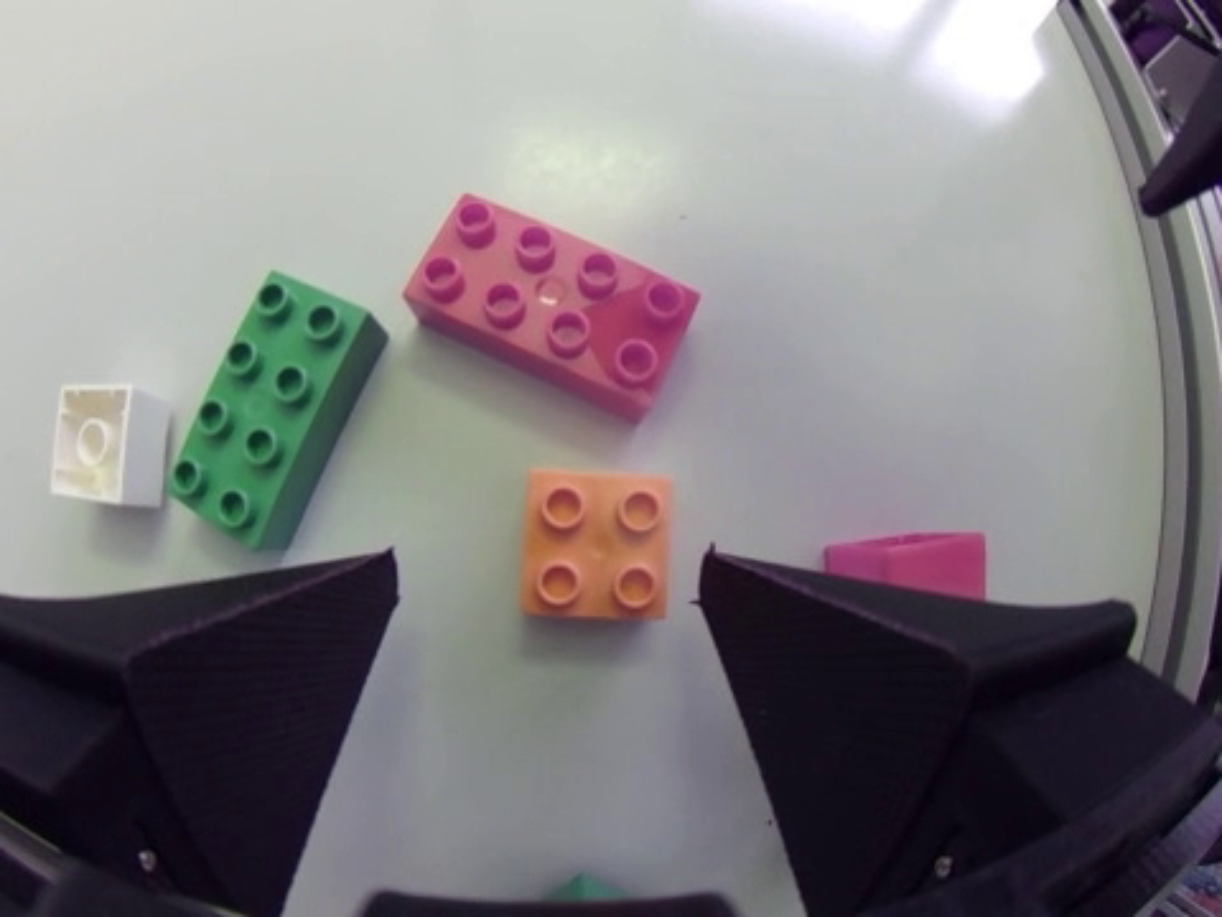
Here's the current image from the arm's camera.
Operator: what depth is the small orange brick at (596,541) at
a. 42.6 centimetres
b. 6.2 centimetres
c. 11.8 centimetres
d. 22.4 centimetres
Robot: c
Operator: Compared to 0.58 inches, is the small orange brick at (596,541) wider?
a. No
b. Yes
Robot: b
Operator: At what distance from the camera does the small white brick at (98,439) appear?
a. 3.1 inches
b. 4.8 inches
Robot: b
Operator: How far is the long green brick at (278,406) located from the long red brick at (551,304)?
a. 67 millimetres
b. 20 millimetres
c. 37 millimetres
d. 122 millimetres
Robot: a
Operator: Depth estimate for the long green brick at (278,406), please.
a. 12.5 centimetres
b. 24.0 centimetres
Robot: a
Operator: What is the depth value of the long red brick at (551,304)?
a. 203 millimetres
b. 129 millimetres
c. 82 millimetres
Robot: b
